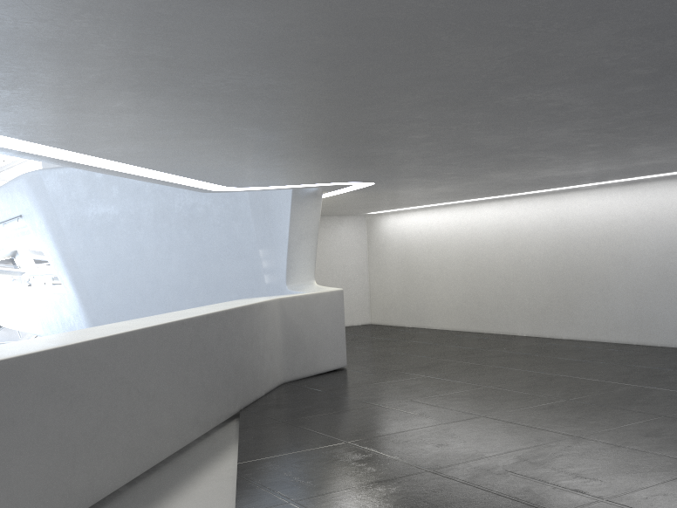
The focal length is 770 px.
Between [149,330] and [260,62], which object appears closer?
[260,62]

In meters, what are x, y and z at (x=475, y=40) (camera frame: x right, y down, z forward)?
(1.00, -1.55, 5.67)

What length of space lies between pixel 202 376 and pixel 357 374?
542 centimetres

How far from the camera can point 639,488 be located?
7559 millimetres

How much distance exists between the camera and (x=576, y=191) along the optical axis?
19.7 m

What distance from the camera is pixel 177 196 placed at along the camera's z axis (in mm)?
22229

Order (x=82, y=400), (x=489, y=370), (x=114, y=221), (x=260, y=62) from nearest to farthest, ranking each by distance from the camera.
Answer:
1. (x=260, y=62)
2. (x=82, y=400)
3. (x=489, y=370)
4. (x=114, y=221)

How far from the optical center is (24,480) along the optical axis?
6731 mm

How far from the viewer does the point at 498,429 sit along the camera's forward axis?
10.3 meters

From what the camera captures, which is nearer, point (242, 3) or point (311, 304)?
point (242, 3)

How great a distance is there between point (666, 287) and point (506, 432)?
938 cm

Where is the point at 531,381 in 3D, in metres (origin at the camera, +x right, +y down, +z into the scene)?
(3.50, 2.30, 14.01)

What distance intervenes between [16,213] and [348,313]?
1298 cm

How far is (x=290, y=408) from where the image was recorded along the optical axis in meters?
12.4

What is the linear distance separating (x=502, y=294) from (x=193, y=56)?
1768 cm

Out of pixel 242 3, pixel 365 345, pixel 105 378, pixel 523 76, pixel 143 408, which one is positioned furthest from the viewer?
pixel 365 345

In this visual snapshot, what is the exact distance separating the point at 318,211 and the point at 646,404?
27.8 feet

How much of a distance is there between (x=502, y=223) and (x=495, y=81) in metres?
15.2

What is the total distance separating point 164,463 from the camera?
31.8 ft

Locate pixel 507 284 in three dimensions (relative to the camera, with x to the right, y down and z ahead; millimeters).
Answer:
(4752, 850, 21848)

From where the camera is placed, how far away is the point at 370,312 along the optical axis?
27.4m

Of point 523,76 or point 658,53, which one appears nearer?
point 658,53

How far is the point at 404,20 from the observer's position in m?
5.05
